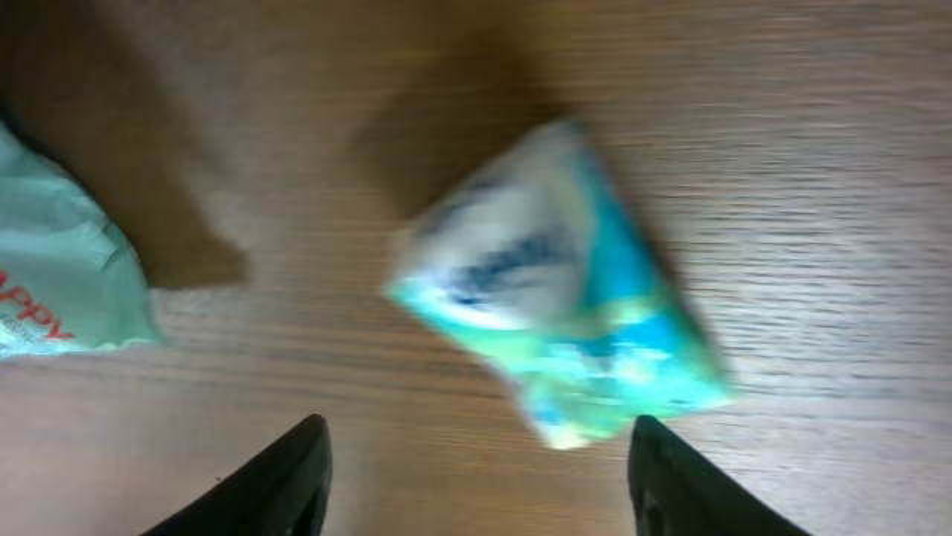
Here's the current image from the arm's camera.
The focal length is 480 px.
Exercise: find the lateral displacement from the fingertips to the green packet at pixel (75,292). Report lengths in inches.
4.6 inches left.
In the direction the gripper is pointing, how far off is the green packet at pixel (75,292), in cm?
About 5.3 centimeters.
